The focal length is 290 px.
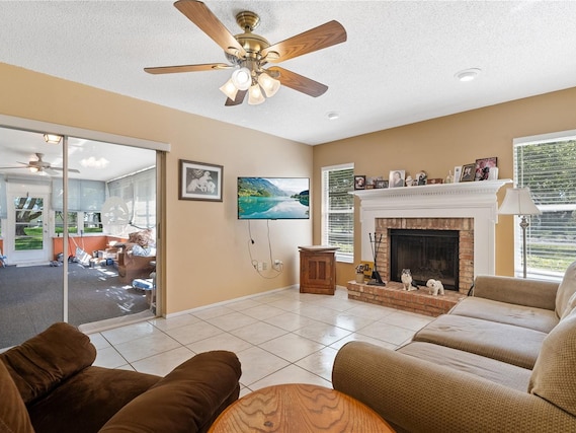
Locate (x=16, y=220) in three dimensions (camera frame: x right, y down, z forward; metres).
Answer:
(-2.50, 0.04, 2.59)

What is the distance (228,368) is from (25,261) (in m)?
2.73

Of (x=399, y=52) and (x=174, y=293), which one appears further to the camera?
(x=174, y=293)

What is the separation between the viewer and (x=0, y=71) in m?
2.37

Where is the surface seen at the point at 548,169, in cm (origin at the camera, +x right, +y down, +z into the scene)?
(273, -49, 305)

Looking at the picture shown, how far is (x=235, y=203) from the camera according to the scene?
4062 millimetres

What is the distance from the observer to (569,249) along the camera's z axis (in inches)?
115

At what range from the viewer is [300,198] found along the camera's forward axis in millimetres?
4273

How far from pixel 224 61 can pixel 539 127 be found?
3.28 m

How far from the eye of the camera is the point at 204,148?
12.2 feet

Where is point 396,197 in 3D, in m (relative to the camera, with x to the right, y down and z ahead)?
(1.53, -0.27, 4.08)

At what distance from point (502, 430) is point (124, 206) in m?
3.49

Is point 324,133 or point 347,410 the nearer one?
point 347,410

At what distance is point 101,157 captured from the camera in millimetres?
3049

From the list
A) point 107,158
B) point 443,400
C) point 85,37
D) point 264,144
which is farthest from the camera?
point 264,144

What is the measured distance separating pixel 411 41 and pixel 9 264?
12.7 feet

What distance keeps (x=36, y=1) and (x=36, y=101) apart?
1105 mm

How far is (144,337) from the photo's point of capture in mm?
2824

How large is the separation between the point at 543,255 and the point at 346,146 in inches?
113

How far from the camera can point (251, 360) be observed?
2368 mm

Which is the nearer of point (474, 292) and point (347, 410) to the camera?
point (347, 410)

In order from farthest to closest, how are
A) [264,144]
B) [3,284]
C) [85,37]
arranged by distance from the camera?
[264,144], [3,284], [85,37]

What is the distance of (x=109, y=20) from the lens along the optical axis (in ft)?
6.25
